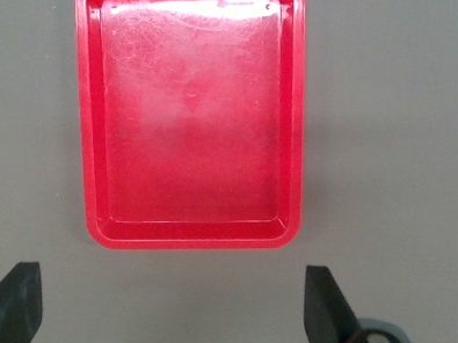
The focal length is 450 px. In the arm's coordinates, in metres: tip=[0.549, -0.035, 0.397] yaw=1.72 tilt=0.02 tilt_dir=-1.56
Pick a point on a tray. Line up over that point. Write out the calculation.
Tray: at (86, 108)
Spot straight below the gripper: (200, 123)
Error right in the picture: about -0.134 m
Error up in the picture: about 0.023 m
Picture right, in the arm's axes = (cos(yaw), sin(yaw)) = (cos(1.72), sin(1.72)) = (-0.149, 0.989)
Picture up, in the arm's axes = (-sin(yaw), cos(yaw)) = (-0.989, -0.149)
Move = error right * picture right + error up * picture up = -0.134 * (-0.149, 0.989) + 0.023 * (-0.989, -0.149) = (-0.003, -0.136) m
Goal = tip + move = (0.549, -0.035) + (-0.003, -0.136) = (0.546, -0.171) m
Distance to move = sqrt((-0.003)^2 + (-0.136)^2) = 0.136 m
Lined up before the move (within 0.02 m)? 0.136 >= 0.02, so no
